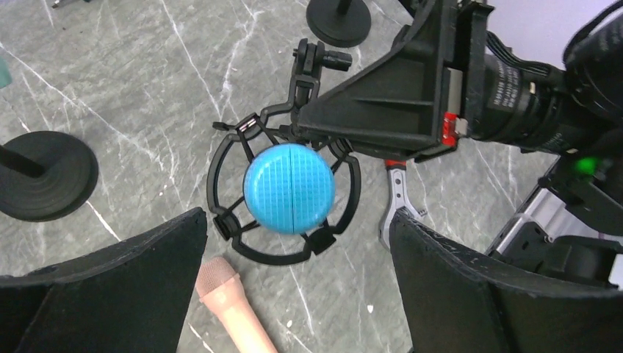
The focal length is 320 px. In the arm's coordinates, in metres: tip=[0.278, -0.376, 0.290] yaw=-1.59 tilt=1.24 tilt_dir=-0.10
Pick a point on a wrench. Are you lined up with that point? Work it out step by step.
Wrench: pixel (397, 200)
Where the gripper would land, going straight down: (297, 215)
Error right in the image ~ 0.187 m
Error up in the image ~ 0.090 m
Image right, in the arm's axes = (cos(yaw), sin(yaw)) = (cos(-1.59), sin(-1.59)) = (-0.019, -1.000)
Image up, in the arm's axes = (-sin(yaw), cos(yaw)) = (1.000, -0.019)
Move = error right * image right + error up * image up = 0.187 * (-0.019, -1.000) + 0.090 * (1.000, -0.019) = (0.086, -0.189) m
New position = tip + move = (0.278, -0.376) + (0.086, -0.189) = (0.364, -0.565) m
Length of the move = sqrt(0.086**2 + (-0.189)**2) = 0.208 m
Lined up (within 0.02 m)? 0.208 >= 0.02, so no
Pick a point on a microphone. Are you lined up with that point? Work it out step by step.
Microphone: pixel (219, 287)
Where the gripper would land, going straight down: (297, 215)
Error right in the image ~ -0.043 m
Error up in the image ~ -0.030 m
Image right, in the arm's axes = (cos(yaw), sin(yaw)) = (cos(-1.59), sin(-1.59)) = (-0.019, -1.000)
Image up, in the arm's axes = (-sin(yaw), cos(yaw)) = (1.000, -0.019)
Move = error right * image right + error up * image up = -0.043 * (-0.019, -1.000) + (-0.030) * (1.000, -0.019) = (-0.029, 0.044) m
New position = tip + move = (0.278, -0.376) + (-0.029, 0.044) = (0.249, -0.332) m
Length of the move = sqrt((-0.029)**2 + 0.044**2) = 0.053 m
Lined up (within 0.02 m)? 0.053 >= 0.02, so no
